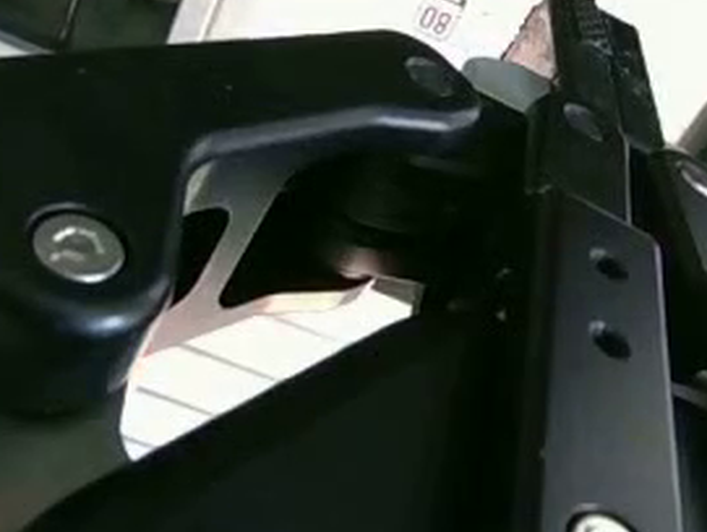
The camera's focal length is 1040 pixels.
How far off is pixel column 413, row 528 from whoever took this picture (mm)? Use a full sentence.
The camera is separated from pixel column 413, row 528 by 72 millimetres.
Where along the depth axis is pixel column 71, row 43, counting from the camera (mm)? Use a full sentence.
The z-distance from the camera to pixel column 71, row 43 is 238 millimetres.
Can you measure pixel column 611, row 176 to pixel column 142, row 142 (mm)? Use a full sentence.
Between pixel column 611, row 176 and pixel column 142, row 142, the distance is 51 millimetres.
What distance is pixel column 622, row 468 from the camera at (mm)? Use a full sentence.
The camera is separated from pixel column 622, row 468 by 70 millimetres.
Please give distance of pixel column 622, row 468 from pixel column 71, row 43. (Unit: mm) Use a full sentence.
Measured point to point, pixel column 622, row 468 and pixel column 71, row 43 are 198 millimetres apart.
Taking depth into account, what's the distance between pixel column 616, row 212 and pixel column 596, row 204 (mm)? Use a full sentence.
The straight-line distance between pixel column 616, row 212 and pixel column 596, row 204 is 3 millimetres.
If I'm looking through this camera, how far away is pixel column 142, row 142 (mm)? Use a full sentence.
Judging by eye, pixel column 142, row 142 is 87 millimetres from the camera.
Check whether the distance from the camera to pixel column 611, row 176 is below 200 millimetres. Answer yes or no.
yes
